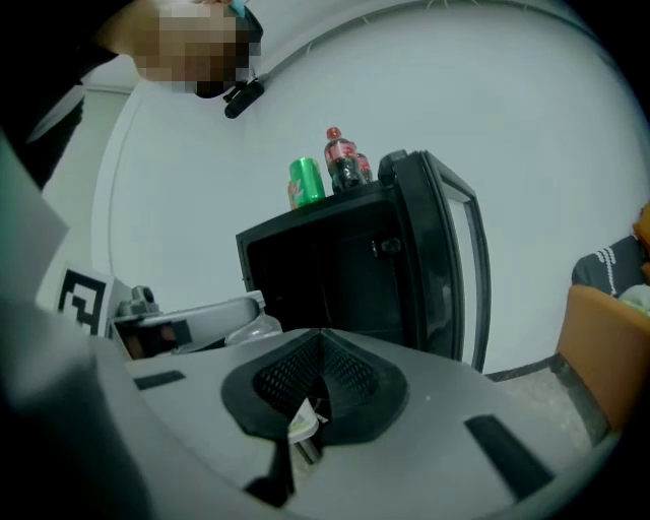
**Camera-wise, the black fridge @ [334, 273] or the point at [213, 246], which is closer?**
Looking at the black fridge @ [334, 273] and the point at [213, 246], the camera sits closer to the black fridge @ [334, 273].

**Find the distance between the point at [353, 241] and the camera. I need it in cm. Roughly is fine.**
In this image, the depth of the point at [353, 241] is roughly 51 cm.

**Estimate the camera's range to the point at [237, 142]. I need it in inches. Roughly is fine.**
The point at [237, 142] has a depth from the camera of 40 in.

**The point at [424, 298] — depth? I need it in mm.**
From the lens, the point at [424, 298] is about 176 mm away.

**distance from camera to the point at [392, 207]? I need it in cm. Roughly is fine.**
The point at [392, 207] lies at roughly 21 cm from the camera.

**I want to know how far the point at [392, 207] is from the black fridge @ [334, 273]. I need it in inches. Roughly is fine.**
Straight-line distance, the point at [392, 207] to the black fridge @ [334, 273]: 15 in.

